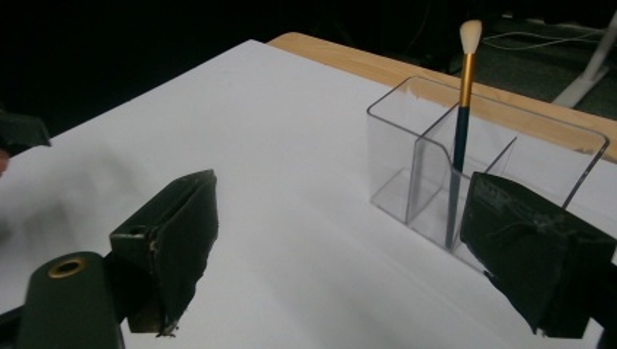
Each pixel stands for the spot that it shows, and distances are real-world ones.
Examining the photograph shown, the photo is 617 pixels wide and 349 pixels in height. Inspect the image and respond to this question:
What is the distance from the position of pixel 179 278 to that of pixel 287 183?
0.837 ft

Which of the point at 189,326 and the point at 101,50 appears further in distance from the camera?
the point at 101,50

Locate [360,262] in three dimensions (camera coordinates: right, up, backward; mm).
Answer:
(42, -71, -254)

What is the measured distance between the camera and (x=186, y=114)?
0.45 metres

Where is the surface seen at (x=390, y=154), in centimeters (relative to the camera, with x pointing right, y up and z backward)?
(6.0, 1.4, -23.0)

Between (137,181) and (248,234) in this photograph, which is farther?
(137,181)

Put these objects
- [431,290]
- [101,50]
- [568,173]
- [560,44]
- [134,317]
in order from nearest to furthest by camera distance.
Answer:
[134,317], [568,173], [431,290], [101,50], [560,44]

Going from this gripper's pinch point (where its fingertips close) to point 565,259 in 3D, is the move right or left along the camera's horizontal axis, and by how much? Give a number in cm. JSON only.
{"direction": "right", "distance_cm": 4.1}

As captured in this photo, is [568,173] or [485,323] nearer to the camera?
[568,173]

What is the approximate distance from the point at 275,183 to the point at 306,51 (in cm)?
34.2

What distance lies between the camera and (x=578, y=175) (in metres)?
0.18

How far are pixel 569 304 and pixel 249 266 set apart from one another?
0.23 m

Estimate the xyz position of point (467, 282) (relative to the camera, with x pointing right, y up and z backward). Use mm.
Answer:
(117, -80, -230)

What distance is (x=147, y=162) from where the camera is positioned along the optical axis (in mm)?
384

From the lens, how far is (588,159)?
17.8 cm

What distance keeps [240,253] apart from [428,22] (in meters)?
1.50

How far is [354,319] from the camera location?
0.735 feet

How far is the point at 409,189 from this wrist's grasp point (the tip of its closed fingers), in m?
0.14

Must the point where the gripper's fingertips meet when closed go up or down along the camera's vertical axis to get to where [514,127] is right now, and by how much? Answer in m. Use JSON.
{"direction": "up", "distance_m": 0.037}

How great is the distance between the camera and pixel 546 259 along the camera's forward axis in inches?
2.54

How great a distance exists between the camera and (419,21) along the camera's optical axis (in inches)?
56.12

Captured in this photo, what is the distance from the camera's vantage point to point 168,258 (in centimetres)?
6.6

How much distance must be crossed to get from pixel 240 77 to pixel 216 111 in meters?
0.09

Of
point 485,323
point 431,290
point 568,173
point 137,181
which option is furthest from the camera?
point 137,181

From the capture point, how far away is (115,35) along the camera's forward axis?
35.57 inches

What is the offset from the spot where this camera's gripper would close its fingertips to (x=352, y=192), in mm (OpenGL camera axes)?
(34, -11, -193)

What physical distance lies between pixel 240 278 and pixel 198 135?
218mm
